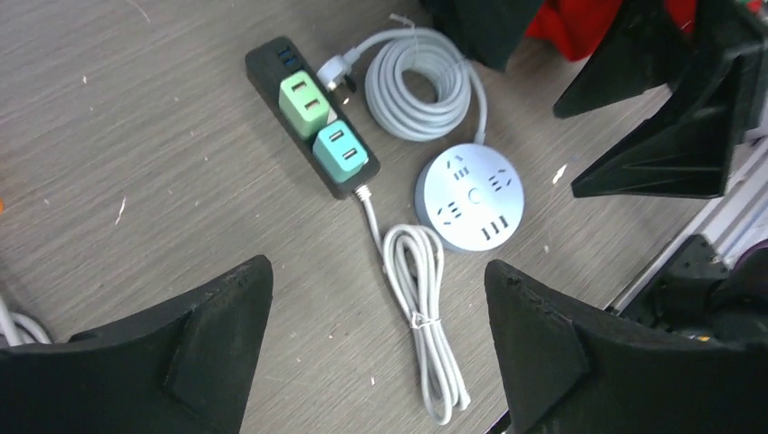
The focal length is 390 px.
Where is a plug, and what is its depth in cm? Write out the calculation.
Location: (340, 153)
Opposite edges: (322, 129), (356, 173)
Size in pixels = sqrt((356 - 322)^2 + (173 - 129)^2) = 56 px
Actual size: about 4.4 cm
Depth = focal length * actual size / size in pixels = 390 * 4.4 / 56 = 30.6 cm
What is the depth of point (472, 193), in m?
0.39
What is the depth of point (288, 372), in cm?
35.0
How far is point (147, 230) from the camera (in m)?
0.34
